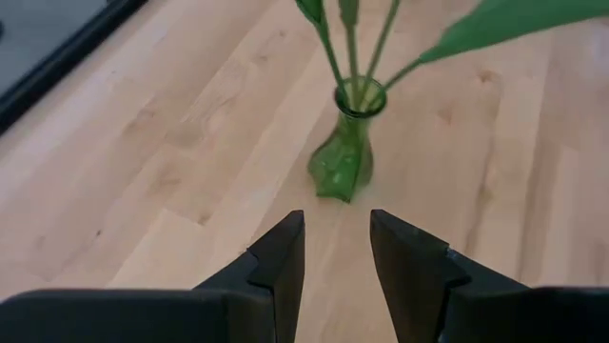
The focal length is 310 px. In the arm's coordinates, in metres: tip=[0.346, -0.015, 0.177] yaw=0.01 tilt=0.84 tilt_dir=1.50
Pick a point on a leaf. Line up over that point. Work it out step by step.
Leaf: at (501, 19)
Where the gripper would land: (302, 293)
Error right in the image ≈ 0.081 m
Error up in the image ≈ 0.098 m
Image right, in the arm's axes = (cos(yaw), sin(yaw)) = (cos(0.01), sin(0.01)) = (1.000, 0.010)
Image up, in the arm's axes = (-sin(yaw), cos(yaw)) = (-0.010, 1.000)
Move = error right × image right + error up × image up = 0.081 × (1.000, 0.010) + 0.098 × (-0.010, 1.000) = (0.080, 0.099) m
New position = tip + move = (0.346, -0.015) + (0.080, 0.099) = (0.426, 0.084) m
Length of the move = √(0.080² + 0.099²) = 0.127 m
Lined up before the move (within 0.02 m)? 0.127 ≥ 0.02, so no
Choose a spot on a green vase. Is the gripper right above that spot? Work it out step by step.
Green vase: at (341, 162)
Where the gripper would land: (302, 293)
Error right in the image ≈ 0.029 m
Error up in the image ≈ 0.101 m
Image right, in the arm's axes = (cos(yaw), sin(yaw)) = (cos(0.01), sin(0.01)) = (1.000, 0.010)
Image up, in the arm's axes = (-sin(yaw), cos(yaw)) = (-0.010, 1.000)
Move = error right × image right + error up × image up = 0.029 × (1.000, 0.010) + 0.101 × (-0.010, 1.000) = (0.028, 0.101) m
New position = tip + move = (0.346, -0.015) + (0.028, 0.101) = (0.374, 0.086) m
Length of the move = √(0.028² + 0.101²) = 0.105 m
Lined up (within 0.02 m)? 0.105 ≥ 0.02, so no
